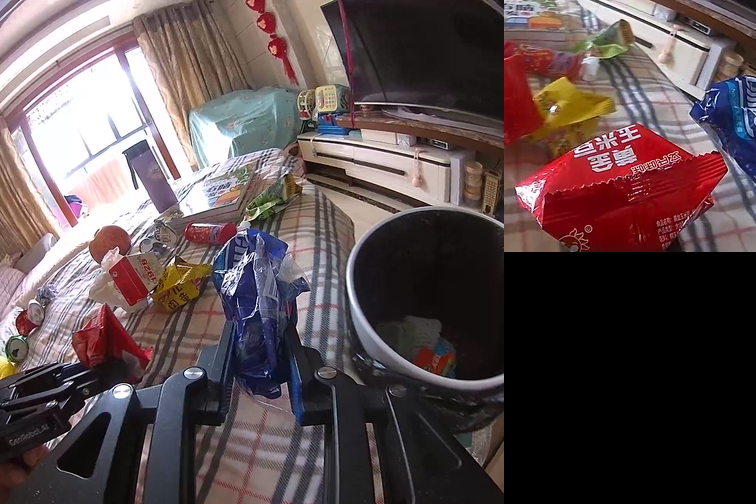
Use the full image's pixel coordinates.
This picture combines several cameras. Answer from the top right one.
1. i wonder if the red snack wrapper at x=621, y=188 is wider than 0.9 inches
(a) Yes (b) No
(a)
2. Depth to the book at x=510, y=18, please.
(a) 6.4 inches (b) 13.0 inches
(b)
